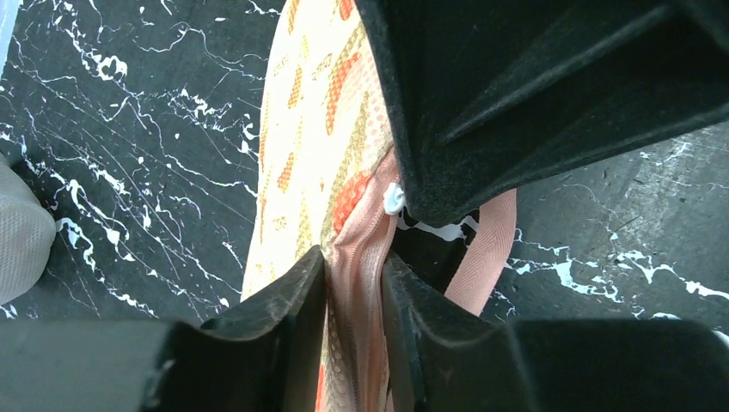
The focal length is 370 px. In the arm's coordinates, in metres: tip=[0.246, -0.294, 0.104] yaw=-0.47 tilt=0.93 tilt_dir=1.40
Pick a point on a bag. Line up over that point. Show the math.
Bag: at (330, 192)
Going straight down, the gripper lands at: (353, 256)
Error right in the image ≈ -0.001 m
Error up in the image ≈ 0.024 m
Image right, in the arm's axes = (cos(yaw), sin(yaw)) = (cos(-0.47), sin(-0.47)) = (0.892, -0.453)
Image up, in the arm's axes = (-sin(yaw), cos(yaw)) = (0.453, 0.892)
Move = error right × image right + error up × image up = -0.001 × (0.892, -0.453) + 0.024 × (0.453, 0.892) = (0.010, 0.022) m
Target = tip + move = (0.246, -0.294) + (0.010, 0.022) = (0.256, -0.272) m
Length of the move = √(0.010² + 0.022²) = 0.024 m
Lined up before the move (within 0.02 m)? 0.024 ≥ 0.02, so no
